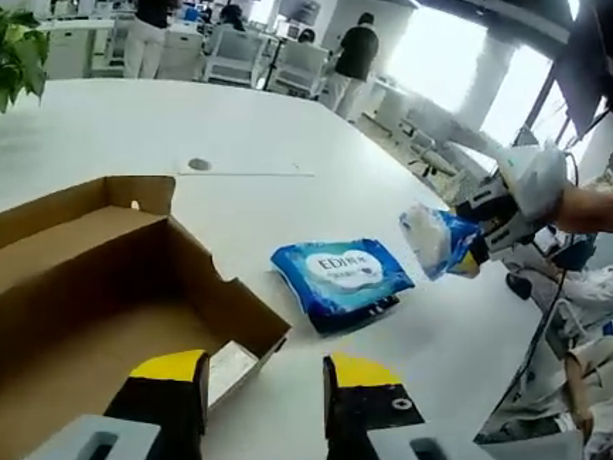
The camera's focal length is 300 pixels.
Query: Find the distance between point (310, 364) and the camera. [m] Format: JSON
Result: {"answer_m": 0.296}
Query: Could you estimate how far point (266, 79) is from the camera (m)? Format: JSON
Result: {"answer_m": 2.969}
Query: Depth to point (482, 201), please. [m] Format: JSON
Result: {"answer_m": 0.332}
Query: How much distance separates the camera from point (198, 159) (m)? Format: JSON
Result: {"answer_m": 0.520}
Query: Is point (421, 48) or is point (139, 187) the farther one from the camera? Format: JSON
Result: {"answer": "point (421, 48)"}
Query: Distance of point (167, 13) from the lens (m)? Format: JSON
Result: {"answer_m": 1.803}
